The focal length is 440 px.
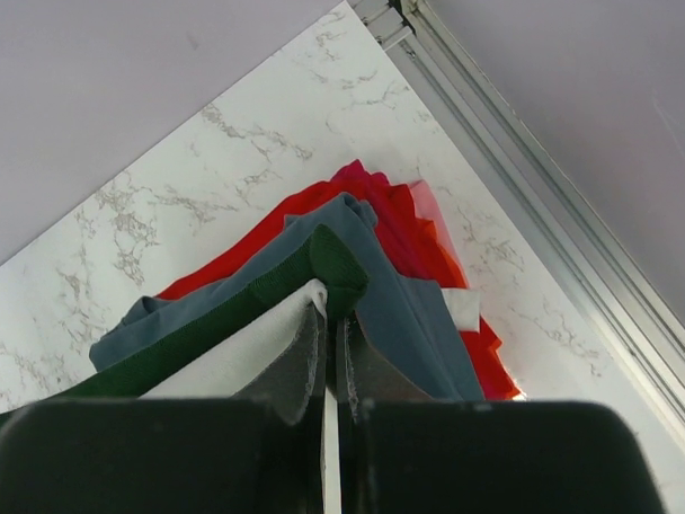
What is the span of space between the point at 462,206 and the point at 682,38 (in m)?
0.218

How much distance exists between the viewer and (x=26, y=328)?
1.742 feet

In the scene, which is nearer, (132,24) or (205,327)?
(205,327)

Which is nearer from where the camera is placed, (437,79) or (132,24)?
(132,24)

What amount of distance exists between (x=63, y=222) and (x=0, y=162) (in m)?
0.123

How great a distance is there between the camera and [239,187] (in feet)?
1.575

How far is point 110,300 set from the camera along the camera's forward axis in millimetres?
504

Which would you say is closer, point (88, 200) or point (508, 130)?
point (508, 130)

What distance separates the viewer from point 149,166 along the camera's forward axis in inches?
20.32

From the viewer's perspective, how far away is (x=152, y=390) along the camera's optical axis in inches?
6.02

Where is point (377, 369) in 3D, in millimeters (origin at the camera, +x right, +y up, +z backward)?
(7, -23, -92)

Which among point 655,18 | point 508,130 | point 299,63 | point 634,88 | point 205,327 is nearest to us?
point 205,327

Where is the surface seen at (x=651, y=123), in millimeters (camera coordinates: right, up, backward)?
(189, 81, -267)

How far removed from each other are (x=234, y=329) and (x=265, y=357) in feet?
0.068

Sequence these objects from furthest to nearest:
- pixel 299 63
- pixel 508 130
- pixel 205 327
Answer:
pixel 299 63
pixel 508 130
pixel 205 327

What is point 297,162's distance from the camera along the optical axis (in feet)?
1.528

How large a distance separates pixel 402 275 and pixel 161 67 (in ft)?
1.043

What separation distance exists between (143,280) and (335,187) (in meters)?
0.276

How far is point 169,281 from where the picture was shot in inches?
19.20

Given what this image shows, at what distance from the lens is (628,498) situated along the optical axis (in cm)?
2.9

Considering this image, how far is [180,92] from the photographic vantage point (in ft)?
1.544

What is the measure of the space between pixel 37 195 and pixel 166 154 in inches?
5.81

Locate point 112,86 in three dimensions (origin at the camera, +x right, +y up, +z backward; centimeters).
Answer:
(-22.2, 16.4, -41.9)
